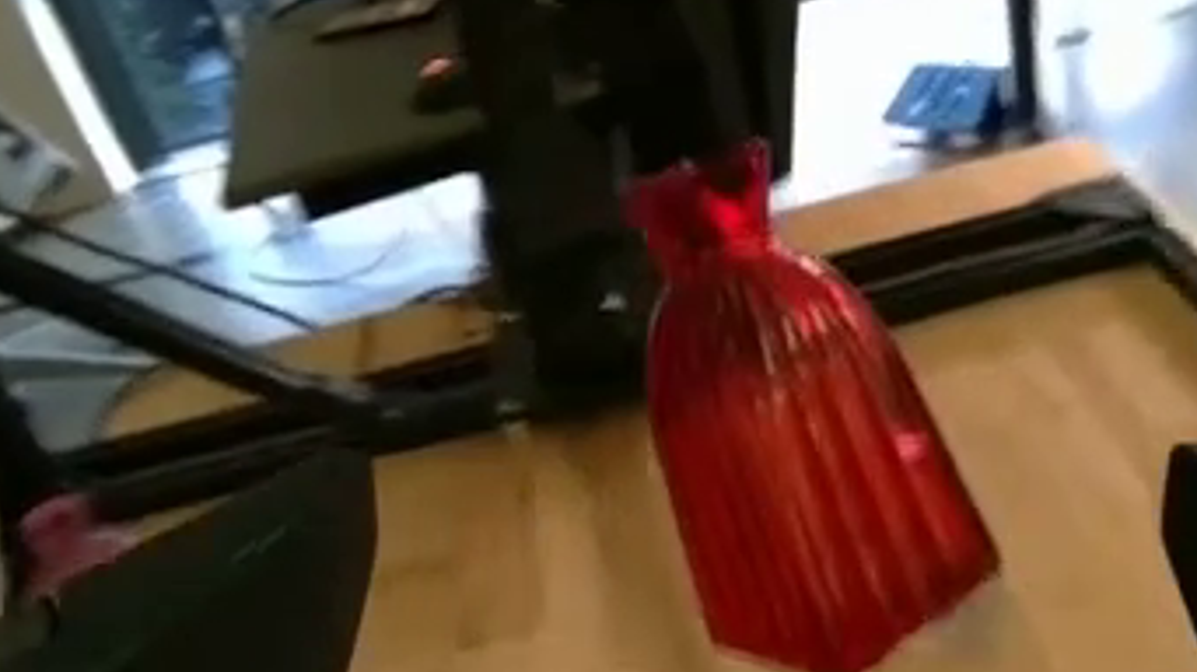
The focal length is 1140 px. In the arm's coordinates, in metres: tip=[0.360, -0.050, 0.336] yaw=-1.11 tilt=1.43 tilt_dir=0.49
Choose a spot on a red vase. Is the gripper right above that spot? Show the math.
Red vase: at (831, 523)
Where the gripper would land: below the image
Gap right in the image ≈ 0.006 m
Gap up in the image ≈ 0.092 m
Image right, in the arm's axes = (cos(yaw), sin(yaw)) = (cos(-1.11), sin(-1.11)) = (0.445, -0.896)
Image up, in the arm's axes = (-sin(yaw), cos(yaw)) = (0.896, 0.445)
Move = gap right · image right + gap up · image up = 0.006 · (0.445, -0.896) + 0.092 · (0.896, 0.445) = (0.085, 0.036) m
Target = tip + move = (0.360, -0.050) + (0.085, 0.036) = (0.445, -0.014) m
Distance to move = √(0.085² + 0.036²) = 0.092 m
Lined up (within 0.02 m)? 0.092 ≥ 0.02, so no
